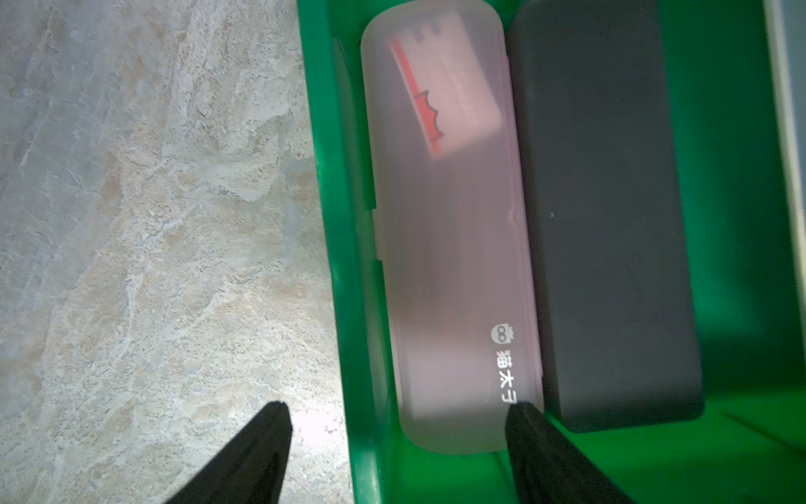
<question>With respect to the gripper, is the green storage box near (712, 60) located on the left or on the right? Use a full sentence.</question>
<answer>Relative to my fingers, the green storage box near (712, 60) is on my right.</answer>
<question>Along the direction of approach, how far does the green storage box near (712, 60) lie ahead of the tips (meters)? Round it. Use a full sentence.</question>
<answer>Moving straight along its axis, the tool tip reaches the level of the green storage box near (712, 60) after 0.12 meters.</answer>
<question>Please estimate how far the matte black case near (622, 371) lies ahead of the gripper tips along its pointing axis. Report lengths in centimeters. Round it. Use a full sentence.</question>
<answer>The forward distance from the fingertips along the approach axis to the matte black case near (622, 371) is 3 centimeters.</answer>
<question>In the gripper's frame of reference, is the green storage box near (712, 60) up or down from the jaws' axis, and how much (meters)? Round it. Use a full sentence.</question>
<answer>The gripper's vertical error to the green storage box near (712, 60), expressed in its own frame, is 0.11 meters up.</answer>
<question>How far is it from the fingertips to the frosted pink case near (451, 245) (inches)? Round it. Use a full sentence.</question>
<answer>The distance from the fingertips to the frosted pink case near (451, 245) is 3 inches.</answer>
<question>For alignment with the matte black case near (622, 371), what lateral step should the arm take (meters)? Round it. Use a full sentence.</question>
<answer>In the left-right direction, the matte black case near (622, 371) is displaced from the claw by 0.10 meters to the right.</answer>
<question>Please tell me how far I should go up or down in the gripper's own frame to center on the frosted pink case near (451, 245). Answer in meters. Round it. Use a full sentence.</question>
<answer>The TCP, moving up or down in gripper coordinates to center on the frosted pink case near (451, 245), needs to go 0.03 meters up.</answer>
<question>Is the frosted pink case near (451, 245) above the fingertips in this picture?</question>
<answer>Yes.</answer>
